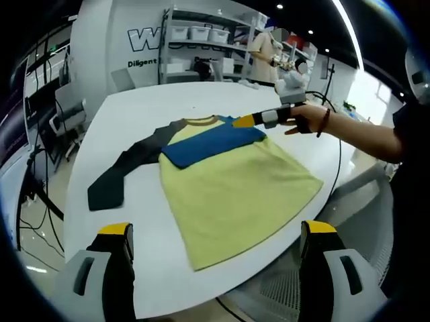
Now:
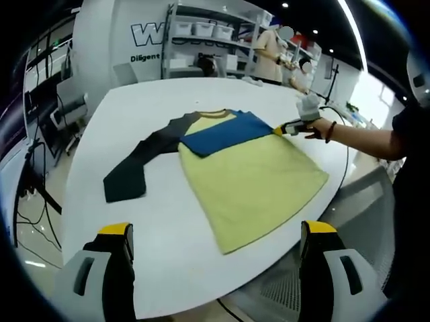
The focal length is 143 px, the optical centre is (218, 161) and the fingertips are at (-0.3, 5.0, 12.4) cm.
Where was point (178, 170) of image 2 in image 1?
[156, 182]
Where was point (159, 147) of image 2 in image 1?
[141, 158]
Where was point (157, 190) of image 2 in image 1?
[135, 202]
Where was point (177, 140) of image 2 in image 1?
[158, 150]
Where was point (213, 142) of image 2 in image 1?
[196, 152]
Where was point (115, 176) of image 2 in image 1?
[97, 186]
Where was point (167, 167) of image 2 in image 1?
[146, 178]
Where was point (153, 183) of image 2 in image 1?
[131, 194]
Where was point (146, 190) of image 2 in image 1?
[124, 201]
